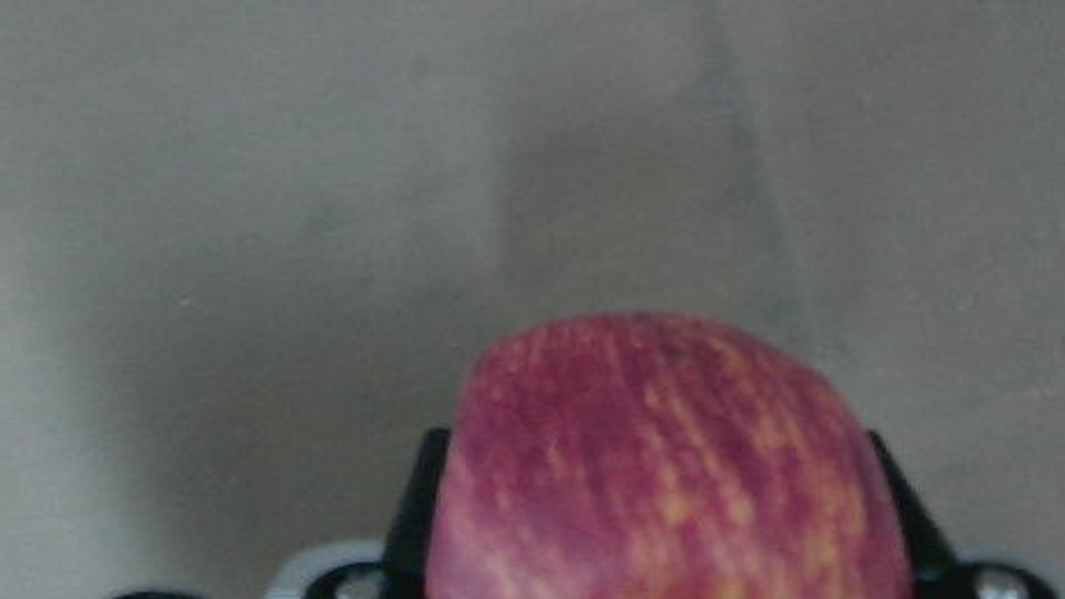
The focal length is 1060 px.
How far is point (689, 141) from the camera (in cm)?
18.2
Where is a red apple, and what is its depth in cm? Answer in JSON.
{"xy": [664, 522], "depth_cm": 10.0}
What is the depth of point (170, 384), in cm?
19.0
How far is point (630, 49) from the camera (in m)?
0.18
